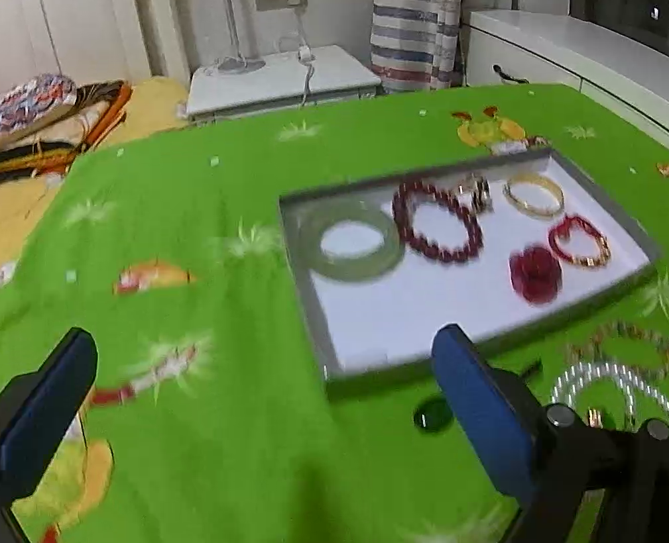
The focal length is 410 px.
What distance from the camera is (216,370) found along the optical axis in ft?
0.813

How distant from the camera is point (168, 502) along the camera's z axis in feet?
0.610

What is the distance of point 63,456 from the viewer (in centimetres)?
19.5

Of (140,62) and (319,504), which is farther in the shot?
(140,62)

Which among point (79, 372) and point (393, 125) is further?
point (393, 125)

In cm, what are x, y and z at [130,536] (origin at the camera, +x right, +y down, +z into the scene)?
(-10.0, 15.0, 16.8)

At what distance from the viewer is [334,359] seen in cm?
25.1

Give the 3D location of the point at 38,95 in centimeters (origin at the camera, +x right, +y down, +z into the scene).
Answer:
(-75.1, -44.2, 77.6)

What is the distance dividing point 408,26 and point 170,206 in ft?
3.046

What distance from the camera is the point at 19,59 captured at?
3.081 ft

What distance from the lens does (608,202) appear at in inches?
12.34

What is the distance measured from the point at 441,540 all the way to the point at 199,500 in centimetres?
12.8

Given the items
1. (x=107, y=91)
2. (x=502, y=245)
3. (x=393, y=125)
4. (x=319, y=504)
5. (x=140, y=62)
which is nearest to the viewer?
(x=319, y=504)

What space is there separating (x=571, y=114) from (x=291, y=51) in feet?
3.432

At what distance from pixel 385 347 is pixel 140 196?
29.5 centimetres

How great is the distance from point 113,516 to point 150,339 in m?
0.129

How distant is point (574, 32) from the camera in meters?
0.687

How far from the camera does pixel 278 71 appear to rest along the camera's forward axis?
1093mm

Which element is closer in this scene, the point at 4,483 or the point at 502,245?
the point at 4,483

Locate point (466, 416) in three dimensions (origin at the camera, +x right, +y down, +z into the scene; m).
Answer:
(0.035, 0.038, 0.098)

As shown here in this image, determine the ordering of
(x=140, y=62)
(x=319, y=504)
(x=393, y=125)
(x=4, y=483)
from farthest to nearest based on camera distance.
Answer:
1. (x=140, y=62)
2. (x=393, y=125)
3. (x=319, y=504)
4. (x=4, y=483)

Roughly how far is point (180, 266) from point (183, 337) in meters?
0.072

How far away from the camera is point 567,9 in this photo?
2.868 feet
